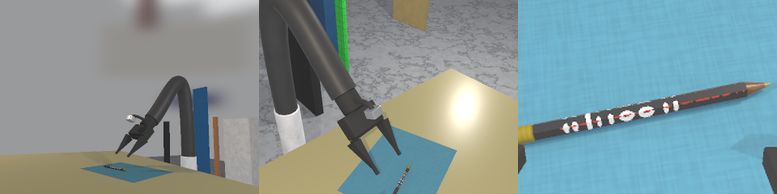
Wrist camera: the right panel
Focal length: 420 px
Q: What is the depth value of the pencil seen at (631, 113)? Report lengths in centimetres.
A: Approximately 21.3 centimetres.
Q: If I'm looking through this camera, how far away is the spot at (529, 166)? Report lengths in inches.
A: Approximately 8.3 inches.
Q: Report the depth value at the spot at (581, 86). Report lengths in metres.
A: Approximately 0.230 metres.
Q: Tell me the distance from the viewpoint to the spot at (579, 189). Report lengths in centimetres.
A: Approximately 20.6 centimetres.
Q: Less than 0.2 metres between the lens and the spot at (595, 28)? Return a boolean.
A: False
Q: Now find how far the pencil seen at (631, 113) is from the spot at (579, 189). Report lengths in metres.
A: Approximately 0.046 metres.
